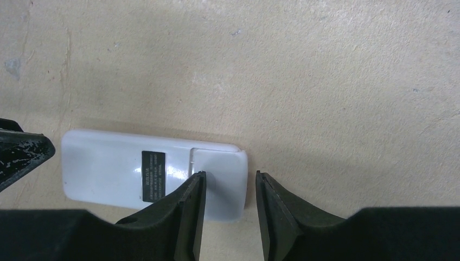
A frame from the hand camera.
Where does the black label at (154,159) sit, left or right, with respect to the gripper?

Left

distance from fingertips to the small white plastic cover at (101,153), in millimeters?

About 95 mm

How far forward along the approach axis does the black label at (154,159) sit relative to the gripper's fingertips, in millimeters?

About 15 mm

